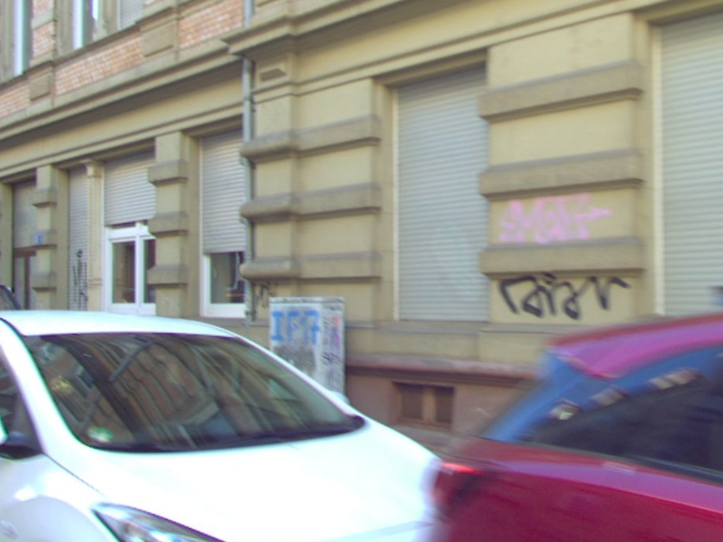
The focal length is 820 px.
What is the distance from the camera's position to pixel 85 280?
1303cm

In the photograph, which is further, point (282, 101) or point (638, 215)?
point (282, 101)

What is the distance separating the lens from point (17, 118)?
1419cm

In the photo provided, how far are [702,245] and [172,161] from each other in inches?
278

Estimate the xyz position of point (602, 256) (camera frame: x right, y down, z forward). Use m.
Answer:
(1.85, -0.11, 6.15)

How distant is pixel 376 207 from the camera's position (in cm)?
799

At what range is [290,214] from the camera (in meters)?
8.66

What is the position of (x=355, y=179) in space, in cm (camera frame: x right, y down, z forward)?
(-5, -89, 827)

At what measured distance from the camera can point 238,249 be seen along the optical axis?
10.3 m

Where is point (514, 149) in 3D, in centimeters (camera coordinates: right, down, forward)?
(130, -99, 685)

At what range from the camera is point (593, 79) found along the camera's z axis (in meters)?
6.24

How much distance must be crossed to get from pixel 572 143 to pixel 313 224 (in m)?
3.15

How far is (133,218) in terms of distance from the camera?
39.6 feet

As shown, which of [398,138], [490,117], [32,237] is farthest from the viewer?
[32,237]

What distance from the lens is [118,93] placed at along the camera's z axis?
11.5 metres

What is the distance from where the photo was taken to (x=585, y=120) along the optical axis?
6.35m

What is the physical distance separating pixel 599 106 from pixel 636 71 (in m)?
0.40

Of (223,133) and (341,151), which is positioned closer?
(341,151)

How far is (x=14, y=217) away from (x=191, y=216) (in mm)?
5870

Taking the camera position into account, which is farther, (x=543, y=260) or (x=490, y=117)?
(x=490, y=117)

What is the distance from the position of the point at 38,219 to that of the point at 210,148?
444 centimetres

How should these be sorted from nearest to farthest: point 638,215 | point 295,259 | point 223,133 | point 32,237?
point 638,215, point 295,259, point 223,133, point 32,237

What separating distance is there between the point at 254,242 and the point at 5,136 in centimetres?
694
